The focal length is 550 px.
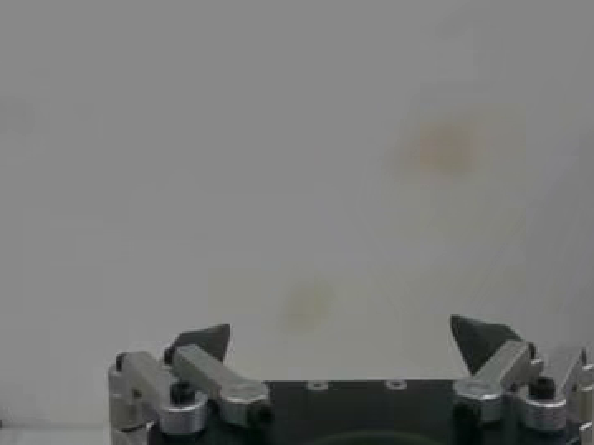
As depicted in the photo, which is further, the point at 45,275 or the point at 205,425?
the point at 45,275

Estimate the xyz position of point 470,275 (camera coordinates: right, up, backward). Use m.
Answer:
(0.195, -0.059, -0.604)

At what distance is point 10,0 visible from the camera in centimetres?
57.5

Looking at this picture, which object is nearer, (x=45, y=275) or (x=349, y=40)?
(x=349, y=40)

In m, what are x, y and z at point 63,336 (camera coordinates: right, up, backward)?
(-0.263, -0.128, -0.628)

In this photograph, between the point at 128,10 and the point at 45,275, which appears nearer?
the point at 128,10

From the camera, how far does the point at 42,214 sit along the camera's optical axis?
60.9 centimetres

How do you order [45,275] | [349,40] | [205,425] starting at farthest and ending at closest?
1. [45,275]
2. [349,40]
3. [205,425]

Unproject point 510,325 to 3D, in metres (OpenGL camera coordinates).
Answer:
(0.242, -0.116, -0.611)

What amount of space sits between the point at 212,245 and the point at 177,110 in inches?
5.96

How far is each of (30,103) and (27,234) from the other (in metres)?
0.143

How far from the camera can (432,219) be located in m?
0.596

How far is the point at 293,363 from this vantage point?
0.624m

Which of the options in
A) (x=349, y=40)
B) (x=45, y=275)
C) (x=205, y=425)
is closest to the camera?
(x=205, y=425)

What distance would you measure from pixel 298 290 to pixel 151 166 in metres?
0.211

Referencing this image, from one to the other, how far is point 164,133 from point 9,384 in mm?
341

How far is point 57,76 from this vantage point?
23.03 inches

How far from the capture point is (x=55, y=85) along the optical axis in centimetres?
58.7

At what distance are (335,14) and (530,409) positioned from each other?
1.633 ft

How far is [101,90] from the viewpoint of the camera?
58.5 cm

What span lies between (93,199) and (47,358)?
19.2cm

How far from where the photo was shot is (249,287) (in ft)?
2.011

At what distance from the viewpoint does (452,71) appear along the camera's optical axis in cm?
57.1
